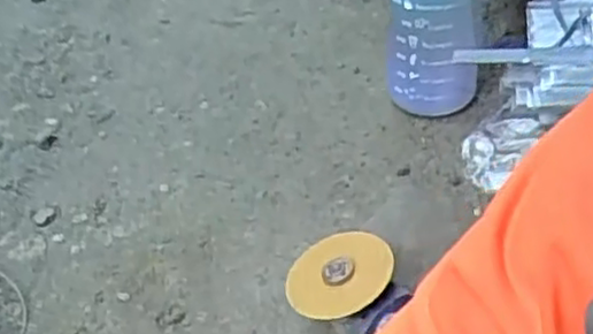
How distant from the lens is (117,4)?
1364mm

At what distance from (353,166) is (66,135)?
1.271 ft

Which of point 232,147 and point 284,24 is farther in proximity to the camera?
point 284,24

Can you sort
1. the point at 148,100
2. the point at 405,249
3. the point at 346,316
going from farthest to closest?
1. the point at 148,100
2. the point at 405,249
3. the point at 346,316

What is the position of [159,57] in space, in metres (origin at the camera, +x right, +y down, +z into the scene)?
(-0.200, -0.160, 1.209)

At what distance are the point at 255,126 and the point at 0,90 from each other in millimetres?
393

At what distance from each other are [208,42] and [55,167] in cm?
31.5

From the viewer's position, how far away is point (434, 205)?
859mm

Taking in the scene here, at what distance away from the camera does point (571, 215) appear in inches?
11.03

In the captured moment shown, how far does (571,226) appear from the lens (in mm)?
280

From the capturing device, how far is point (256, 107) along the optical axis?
105.3cm

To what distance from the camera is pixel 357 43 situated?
115.0cm

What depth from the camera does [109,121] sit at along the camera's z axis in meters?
1.09

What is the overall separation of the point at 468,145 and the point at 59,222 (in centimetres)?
48.0

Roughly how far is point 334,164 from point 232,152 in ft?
0.42

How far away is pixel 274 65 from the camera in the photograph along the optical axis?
113.5 cm

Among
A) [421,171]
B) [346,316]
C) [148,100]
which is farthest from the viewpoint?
[148,100]

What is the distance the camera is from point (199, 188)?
951mm

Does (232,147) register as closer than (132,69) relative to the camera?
Yes

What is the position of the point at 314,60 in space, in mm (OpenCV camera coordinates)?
(25, -148, 1139)

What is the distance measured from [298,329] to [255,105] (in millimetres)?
372

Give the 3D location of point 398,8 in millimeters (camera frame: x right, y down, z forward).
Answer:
(114, -178, 914)

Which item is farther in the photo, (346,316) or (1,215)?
(1,215)
